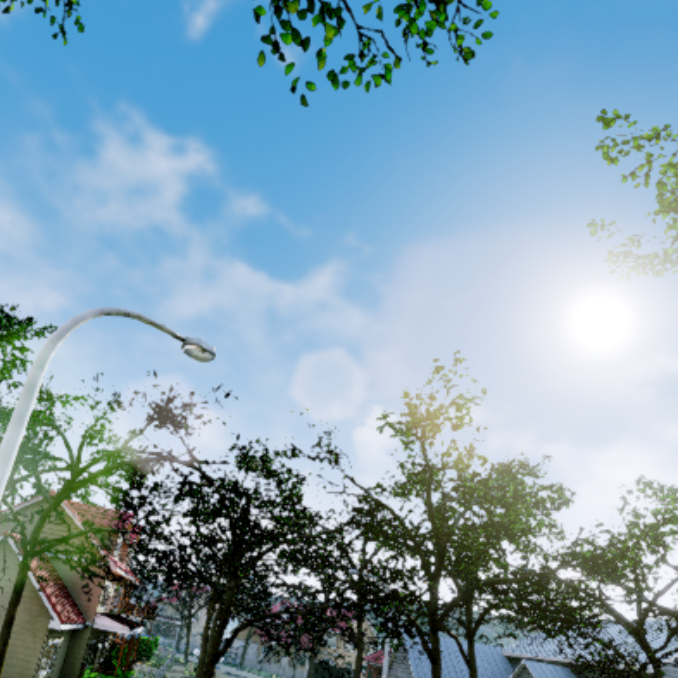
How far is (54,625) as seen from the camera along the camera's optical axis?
2084cm

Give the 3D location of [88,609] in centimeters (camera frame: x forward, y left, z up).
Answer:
(2575, 1312, -1425)

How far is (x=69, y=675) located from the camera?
2417 centimetres

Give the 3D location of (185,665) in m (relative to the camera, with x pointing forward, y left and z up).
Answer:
(52.04, 16.06, -34.12)

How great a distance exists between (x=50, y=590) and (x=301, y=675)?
5135cm

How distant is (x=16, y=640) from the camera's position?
2042 centimetres

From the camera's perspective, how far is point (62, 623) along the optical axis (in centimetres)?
2104

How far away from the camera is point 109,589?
28.5 metres

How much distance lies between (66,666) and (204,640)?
1606 cm

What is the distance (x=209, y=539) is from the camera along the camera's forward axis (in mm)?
40863

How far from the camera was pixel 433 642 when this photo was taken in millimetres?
24613

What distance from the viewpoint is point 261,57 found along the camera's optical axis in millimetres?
10997

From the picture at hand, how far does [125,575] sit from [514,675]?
25.3m

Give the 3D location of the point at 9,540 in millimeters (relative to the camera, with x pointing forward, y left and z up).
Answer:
(21924, 14826, -9104)

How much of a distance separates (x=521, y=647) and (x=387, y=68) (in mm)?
41956

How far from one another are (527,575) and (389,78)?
61.8 feet

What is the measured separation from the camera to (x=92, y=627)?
25437 mm

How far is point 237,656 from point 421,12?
76.6 meters
